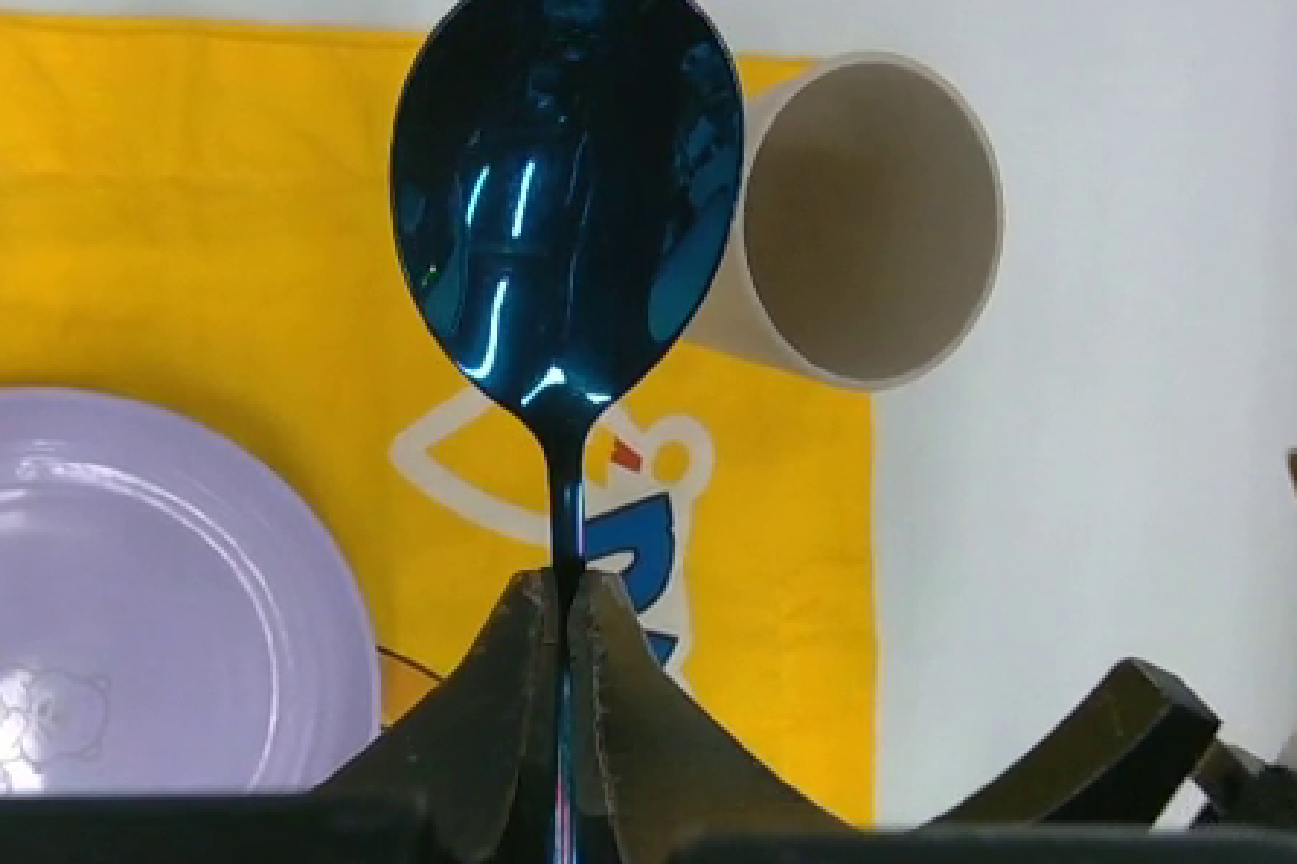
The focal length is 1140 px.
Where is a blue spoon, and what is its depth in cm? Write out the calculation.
Pixel: (565, 152)
Opposite edges: (390, 198), (683, 326)
Size in pixels = sqrt((683 - 390)^2 + (326 - 198)^2) = 320 px
True size ≈ 3.8 cm
Distance from the camera = focal length * true size / size in pixels = 1140 * 3.8 / 320 = 13.5 cm
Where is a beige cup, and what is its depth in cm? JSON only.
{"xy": [865, 251], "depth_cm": 35.0}
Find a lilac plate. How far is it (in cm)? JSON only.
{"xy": [4, 589], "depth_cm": 33.8}
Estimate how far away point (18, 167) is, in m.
0.33
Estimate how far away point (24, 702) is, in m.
0.34
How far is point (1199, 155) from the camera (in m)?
0.52
